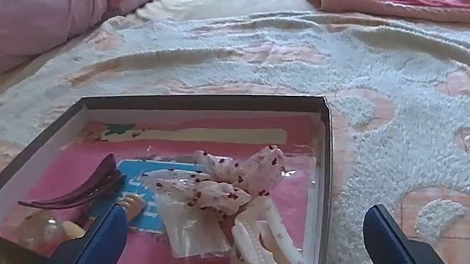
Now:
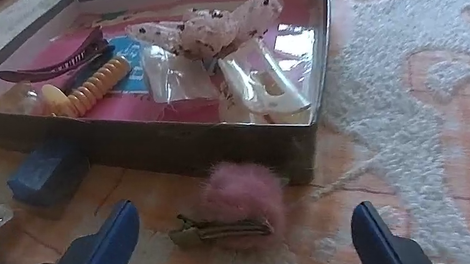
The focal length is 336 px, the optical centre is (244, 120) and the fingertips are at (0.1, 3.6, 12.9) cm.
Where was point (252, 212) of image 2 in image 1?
out of view
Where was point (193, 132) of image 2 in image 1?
out of view
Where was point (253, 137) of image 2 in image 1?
out of view
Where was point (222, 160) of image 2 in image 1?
out of view
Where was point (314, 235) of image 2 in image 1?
out of view
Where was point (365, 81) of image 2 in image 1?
[360, 229]
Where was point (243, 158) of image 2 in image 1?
out of view
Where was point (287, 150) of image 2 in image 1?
out of view
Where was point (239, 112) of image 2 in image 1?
out of view
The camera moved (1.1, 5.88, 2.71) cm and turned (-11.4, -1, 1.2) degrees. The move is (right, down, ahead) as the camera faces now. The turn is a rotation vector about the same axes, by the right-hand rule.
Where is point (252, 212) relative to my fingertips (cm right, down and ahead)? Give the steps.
Match in image 1: out of view, so can't triangulate
Estimated depth: about 12.4 cm
Right of the camera = (x - centre x) * depth / focal length = (252 - 244) * 12.4 / 336 = 0.3 cm
Down from the camera = (y - centre y) * depth / focal length = (212 - 120) * 12.4 / 336 = 3.4 cm
From the fingertips = (right, down, depth) - fingertips = (0.3, 3.4, 12.4) - (0.1, 3.6, 12.9) = (0.2, -0.2, -0.5) cm
Is that point where the fingertips would close? yes
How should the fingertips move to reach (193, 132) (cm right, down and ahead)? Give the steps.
Match in image 1: out of view, so can't triangulate
Estimated depth: about 14.7 cm
Right of the camera = (x - centre x) * depth / focal length = (193 - 244) * 14.7 / 336 = -2.2 cm
Down from the camera = (y - centre y) * depth / focal length = (132 - 120) * 14.7 / 336 = 0.5 cm
From the fingertips = (right, down, depth) - fingertips = (-2.2, 0.5, 14.7) - (0.1, 3.6, 12.9) = (-2.3, -3.1, 1.8) cm
Is that point where the fingertips would close? no
